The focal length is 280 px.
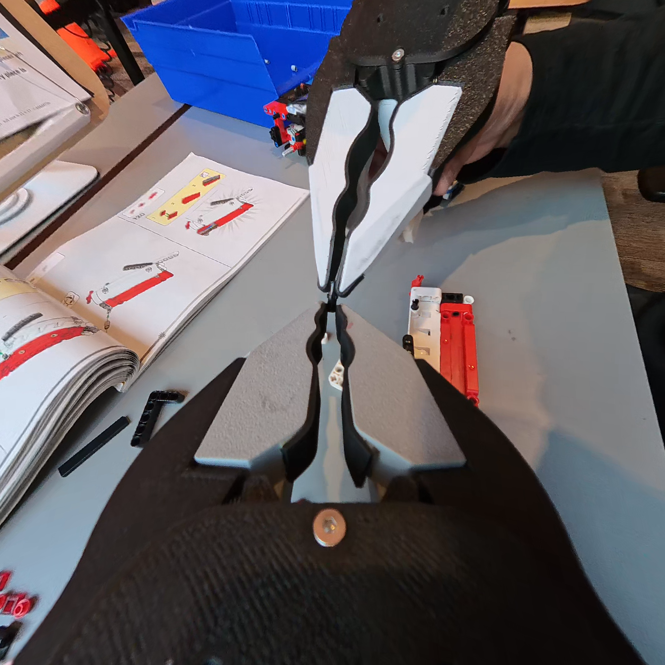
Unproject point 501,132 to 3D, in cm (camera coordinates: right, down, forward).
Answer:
(10.9, -13.0, 18.1)

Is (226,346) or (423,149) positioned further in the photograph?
(226,346)

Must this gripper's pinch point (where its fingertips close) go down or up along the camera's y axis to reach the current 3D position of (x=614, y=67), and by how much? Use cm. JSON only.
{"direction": "up", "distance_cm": 14.8}

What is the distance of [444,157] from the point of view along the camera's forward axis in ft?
0.392

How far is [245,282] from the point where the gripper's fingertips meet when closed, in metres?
0.143

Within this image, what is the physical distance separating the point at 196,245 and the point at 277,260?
0.092m

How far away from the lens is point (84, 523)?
6.90 inches

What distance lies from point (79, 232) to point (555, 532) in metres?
0.462

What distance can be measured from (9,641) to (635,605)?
320 millimetres

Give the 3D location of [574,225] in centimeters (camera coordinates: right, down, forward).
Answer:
(22.4, -9.9, 25.8)

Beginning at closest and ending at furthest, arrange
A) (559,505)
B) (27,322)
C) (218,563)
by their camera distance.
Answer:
(218,563) < (559,505) < (27,322)

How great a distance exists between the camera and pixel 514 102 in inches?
6.72

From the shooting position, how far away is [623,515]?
15.2cm

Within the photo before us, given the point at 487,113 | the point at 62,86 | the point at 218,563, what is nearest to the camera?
the point at 218,563

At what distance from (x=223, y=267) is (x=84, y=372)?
0.451ft

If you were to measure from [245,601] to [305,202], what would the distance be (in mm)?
332

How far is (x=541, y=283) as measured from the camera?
0.231 m

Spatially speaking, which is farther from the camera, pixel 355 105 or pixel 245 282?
pixel 245 282

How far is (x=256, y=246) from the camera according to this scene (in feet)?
0.930

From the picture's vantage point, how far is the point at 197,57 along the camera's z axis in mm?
377

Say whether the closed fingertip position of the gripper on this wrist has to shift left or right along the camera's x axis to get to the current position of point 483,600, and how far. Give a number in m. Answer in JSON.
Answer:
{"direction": "right", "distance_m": 0.023}

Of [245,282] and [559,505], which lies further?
[245,282]

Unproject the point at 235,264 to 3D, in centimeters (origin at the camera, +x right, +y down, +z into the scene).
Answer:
(-9.5, -6.7, 27.3)

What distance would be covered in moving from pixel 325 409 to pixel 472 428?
0.442 feet

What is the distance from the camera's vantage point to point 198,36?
34.9cm

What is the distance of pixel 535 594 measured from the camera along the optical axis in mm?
43

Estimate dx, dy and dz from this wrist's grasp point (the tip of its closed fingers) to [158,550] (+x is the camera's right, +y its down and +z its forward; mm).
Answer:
(-29, 52, -105)
